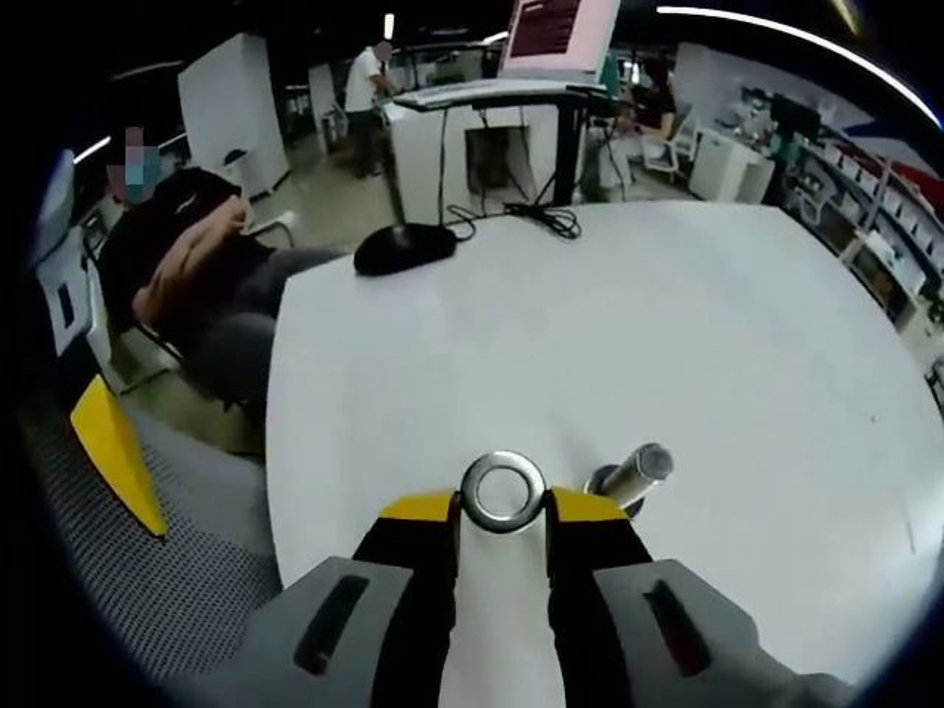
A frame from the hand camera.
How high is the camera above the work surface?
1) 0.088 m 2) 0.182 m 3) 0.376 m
2
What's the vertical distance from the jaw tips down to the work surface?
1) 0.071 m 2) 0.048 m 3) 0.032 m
2
